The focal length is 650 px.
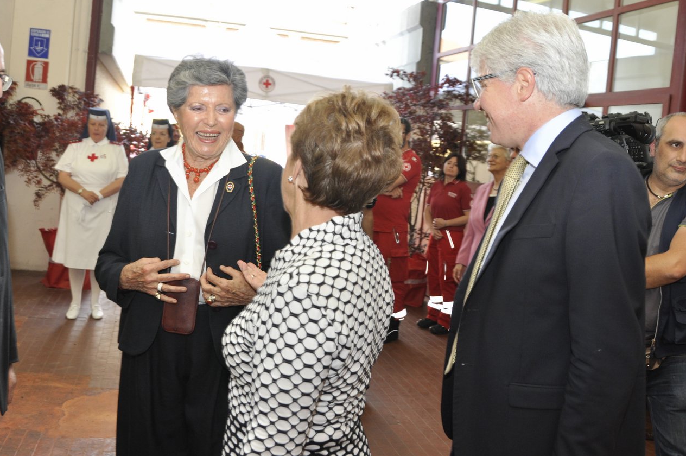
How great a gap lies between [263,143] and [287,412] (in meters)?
24.3

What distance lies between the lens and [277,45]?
2047 cm

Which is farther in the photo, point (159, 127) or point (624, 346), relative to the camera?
point (159, 127)

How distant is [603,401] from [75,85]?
320 inches

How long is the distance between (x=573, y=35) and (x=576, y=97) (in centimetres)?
16

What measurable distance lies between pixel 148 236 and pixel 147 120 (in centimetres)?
1974

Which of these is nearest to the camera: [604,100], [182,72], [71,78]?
[182,72]

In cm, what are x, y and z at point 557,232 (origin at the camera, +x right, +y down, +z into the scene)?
(53, 1, 163)

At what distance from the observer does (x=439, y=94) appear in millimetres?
8908

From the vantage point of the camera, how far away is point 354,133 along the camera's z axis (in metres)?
1.49

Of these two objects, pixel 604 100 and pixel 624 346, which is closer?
pixel 624 346

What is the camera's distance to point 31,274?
814cm

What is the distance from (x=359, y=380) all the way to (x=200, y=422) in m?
0.86

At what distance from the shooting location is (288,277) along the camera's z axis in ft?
4.63

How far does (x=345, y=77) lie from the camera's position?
9.88 meters

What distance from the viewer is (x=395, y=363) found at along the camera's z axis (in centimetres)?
566

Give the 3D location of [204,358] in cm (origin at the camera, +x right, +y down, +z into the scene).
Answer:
(-46, 43, 216)

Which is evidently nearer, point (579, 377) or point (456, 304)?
point (579, 377)

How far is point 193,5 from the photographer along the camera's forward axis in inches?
798

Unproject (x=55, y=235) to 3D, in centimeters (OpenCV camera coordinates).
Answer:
(-337, 9, 753)

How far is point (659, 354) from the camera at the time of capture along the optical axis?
8.73 ft

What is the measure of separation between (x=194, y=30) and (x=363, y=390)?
21060 millimetres

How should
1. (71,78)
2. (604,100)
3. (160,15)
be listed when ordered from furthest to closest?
(160,15)
(71,78)
(604,100)
